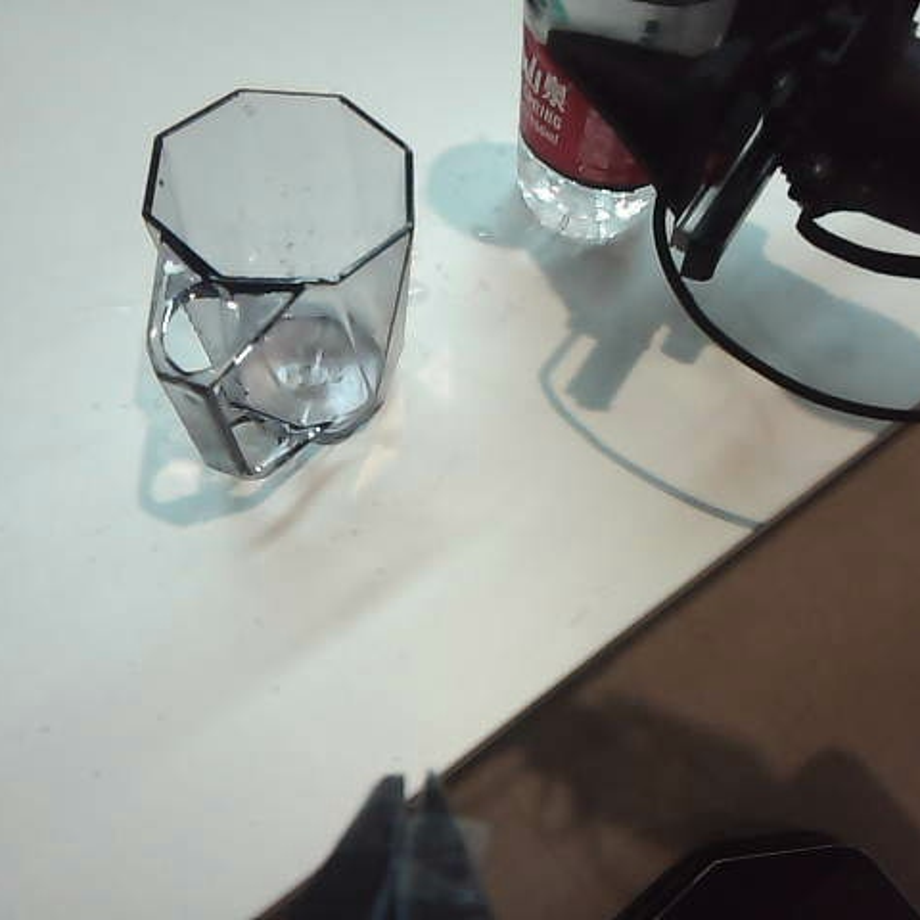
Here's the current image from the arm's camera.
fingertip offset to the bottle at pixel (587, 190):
43 millimetres right, 6 millimetres up, 292 millimetres forward
